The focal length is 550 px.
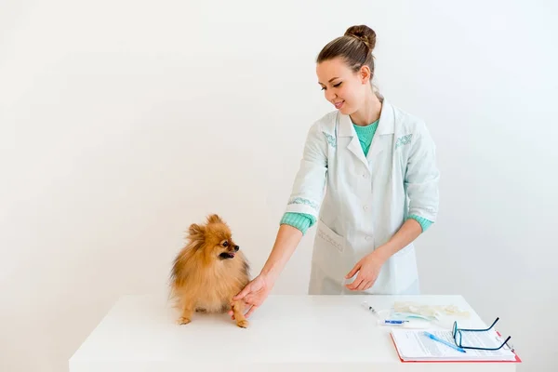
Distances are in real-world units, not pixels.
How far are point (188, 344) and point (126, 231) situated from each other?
1329 mm

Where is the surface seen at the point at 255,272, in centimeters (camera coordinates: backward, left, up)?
(-290, 13, -45)

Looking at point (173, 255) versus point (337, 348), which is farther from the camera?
point (173, 255)

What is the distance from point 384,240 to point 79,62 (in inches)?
65.8

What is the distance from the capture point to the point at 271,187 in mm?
2793

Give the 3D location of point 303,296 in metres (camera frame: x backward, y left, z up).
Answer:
(-2.00, -0.09, -0.40)

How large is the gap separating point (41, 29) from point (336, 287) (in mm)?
1827

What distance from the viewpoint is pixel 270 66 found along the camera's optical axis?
2678mm

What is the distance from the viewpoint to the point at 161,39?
2.64 meters

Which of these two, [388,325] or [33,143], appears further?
[33,143]

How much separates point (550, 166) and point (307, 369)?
1939mm

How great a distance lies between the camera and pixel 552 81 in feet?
8.92

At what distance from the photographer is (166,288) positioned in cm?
288

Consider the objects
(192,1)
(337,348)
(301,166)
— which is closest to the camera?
(337,348)

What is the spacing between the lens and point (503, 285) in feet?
9.57

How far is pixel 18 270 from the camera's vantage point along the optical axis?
2.82 meters

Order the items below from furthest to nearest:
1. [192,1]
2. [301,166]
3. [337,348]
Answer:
[192,1] → [301,166] → [337,348]

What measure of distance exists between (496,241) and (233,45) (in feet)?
5.49

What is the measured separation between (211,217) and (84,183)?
125 cm

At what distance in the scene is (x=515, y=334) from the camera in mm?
2949

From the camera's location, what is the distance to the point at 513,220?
2.84 metres

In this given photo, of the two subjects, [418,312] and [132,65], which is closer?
[418,312]

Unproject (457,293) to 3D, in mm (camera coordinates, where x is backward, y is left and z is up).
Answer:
(-2906, -942, -568)
